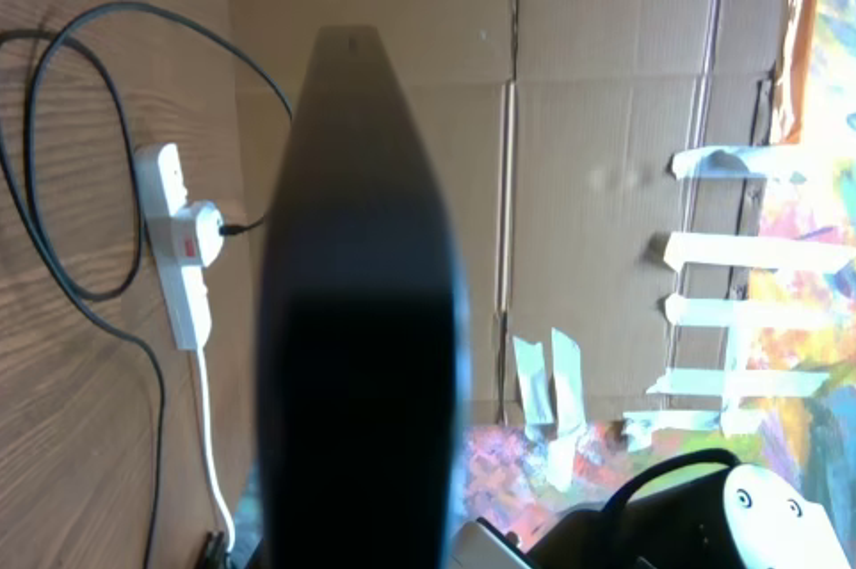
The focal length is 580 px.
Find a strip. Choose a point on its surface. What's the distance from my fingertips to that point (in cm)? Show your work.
Where the fingertips would meet: pixel (344, 526), depth ≈ 9.5 cm
Strip: pixel (753, 251), depth ≈ 100.9 cm
Forward = object depth - fingertip depth = 100.9 - 9.5 = 91.4 cm
Right of the fingertips ≈ 71.1 cm
Down from the fingertips ≈ -15.7 cm
Straight-line distance = √(forward² + right² + down²) = √(91.4² + 71.1² + (-15.7)²) = 116.9 cm
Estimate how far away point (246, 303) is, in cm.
92.1
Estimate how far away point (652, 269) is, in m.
1.018
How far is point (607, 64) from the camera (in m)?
0.911
